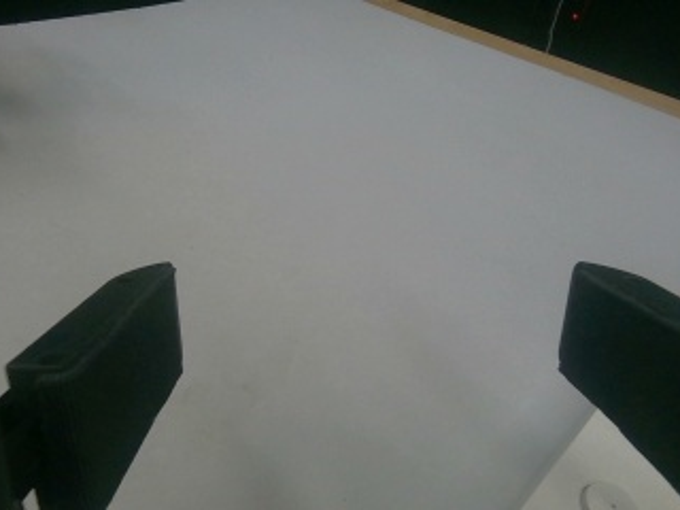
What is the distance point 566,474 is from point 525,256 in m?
0.121

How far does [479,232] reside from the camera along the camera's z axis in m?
0.260

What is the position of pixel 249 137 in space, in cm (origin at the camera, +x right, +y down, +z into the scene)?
(-6.3, -8.2, 32.0)

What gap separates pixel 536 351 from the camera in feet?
0.666

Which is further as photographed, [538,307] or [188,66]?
[188,66]

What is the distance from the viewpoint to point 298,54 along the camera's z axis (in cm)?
43.9

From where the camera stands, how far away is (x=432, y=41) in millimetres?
483

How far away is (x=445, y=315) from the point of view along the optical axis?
0.215 meters

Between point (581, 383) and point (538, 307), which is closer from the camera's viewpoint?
point (581, 383)

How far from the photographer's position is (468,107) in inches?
14.75

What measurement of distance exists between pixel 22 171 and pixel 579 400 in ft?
1.054

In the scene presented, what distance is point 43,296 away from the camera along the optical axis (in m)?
0.205

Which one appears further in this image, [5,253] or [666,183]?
[666,183]

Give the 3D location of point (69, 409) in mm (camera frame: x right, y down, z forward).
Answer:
(-35, 20, 57)

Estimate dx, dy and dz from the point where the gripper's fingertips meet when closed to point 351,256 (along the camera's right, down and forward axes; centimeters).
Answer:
(0.2, -0.8, 12.7)

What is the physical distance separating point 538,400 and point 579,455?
1.13 inches

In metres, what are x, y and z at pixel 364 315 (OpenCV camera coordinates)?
(0.011, 0.028, 0.211)

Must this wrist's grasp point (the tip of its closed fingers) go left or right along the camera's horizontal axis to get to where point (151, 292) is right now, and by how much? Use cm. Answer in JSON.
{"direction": "left", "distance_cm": 3.7}

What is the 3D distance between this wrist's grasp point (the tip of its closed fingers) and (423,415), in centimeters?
8.8

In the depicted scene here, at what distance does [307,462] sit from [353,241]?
12.0cm

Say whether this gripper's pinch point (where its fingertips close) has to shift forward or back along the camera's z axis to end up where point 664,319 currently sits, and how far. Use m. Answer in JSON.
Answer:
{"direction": "back", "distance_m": 0.039}

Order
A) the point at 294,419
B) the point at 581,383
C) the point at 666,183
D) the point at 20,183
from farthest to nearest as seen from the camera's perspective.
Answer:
the point at 666,183 → the point at 20,183 → the point at 294,419 → the point at 581,383

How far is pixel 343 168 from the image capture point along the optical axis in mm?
298

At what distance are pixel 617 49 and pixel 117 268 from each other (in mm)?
1619

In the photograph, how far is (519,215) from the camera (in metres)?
0.274

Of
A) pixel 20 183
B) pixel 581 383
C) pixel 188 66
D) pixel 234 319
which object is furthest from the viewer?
pixel 188 66
